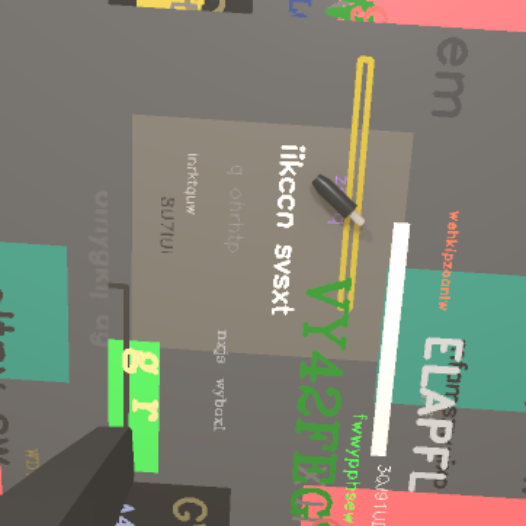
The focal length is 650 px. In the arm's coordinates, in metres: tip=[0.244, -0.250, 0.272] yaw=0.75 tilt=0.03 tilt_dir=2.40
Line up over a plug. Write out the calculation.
Plug: at (336, 198)
Going straight down, the gripper lands at: (319, 251)
Gap right in the image ~ 0.010 m
Gap up in the image ~ 0.036 m
Image right, in the arm's axes = (cos(yaw), sin(yaw)) = (cos(0.75), sin(0.75)) = (0.732, 0.682)
Image up, in the arm's axes = (-sin(yaw), cos(yaw)) = (-0.682, 0.732)
Move = gap right * image right + gap up * image up = 0.010 * (0.732, 0.682) + 0.036 * (-0.682, 0.732) = (-0.017, 0.033) m
Goal = tip + move = (0.244, -0.250) + (-0.017, 0.033) = (0.227, -0.217) m
Length of the move = sqrt((-0.017)**2 + 0.033**2) = 0.037 m
Lined up before moving (within 0.02 m)? 0.037 >= 0.02, so no
